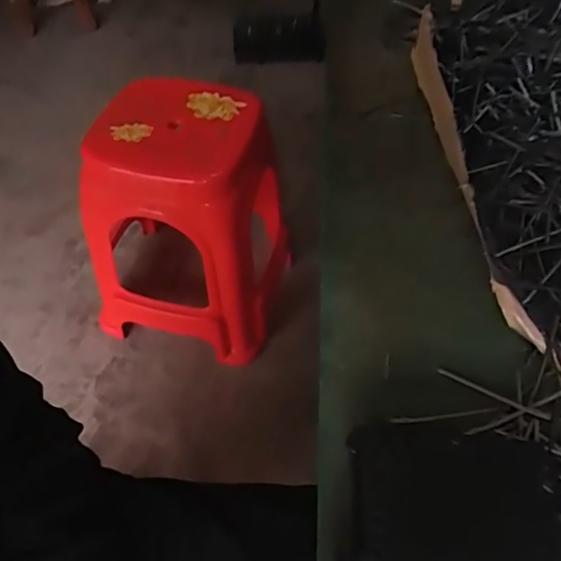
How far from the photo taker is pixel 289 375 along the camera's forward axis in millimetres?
1152

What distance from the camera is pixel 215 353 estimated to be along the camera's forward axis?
119.3 centimetres

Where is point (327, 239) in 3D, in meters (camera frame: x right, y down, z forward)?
(0.055, -0.048, 0.648)

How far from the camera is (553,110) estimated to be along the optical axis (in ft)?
1.934

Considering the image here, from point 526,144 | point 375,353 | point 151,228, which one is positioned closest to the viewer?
point 375,353

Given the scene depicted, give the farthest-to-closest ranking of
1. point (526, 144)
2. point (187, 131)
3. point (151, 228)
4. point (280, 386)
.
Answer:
point (151, 228), point (280, 386), point (187, 131), point (526, 144)

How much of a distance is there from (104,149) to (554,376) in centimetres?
79.7

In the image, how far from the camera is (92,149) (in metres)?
0.968

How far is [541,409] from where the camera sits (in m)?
0.495

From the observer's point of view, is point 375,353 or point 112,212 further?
point 112,212

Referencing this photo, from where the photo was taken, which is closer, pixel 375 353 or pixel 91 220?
pixel 375 353

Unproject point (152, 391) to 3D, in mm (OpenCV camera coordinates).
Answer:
(-276, 240, 1197)

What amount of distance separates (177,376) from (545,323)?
2.705 ft

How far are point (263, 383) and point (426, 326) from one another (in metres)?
0.639

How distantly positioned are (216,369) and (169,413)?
0.135 meters

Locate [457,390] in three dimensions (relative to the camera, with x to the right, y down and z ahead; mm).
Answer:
(168, 104, 529)

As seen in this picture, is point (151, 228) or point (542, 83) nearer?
point (542, 83)

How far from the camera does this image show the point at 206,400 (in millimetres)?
1181

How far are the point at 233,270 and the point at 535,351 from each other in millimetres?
659

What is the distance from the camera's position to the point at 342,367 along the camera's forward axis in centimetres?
54.4

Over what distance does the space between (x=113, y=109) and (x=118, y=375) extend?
1.863ft

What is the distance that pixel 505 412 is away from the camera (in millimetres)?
506

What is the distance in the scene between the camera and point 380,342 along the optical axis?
1.859ft
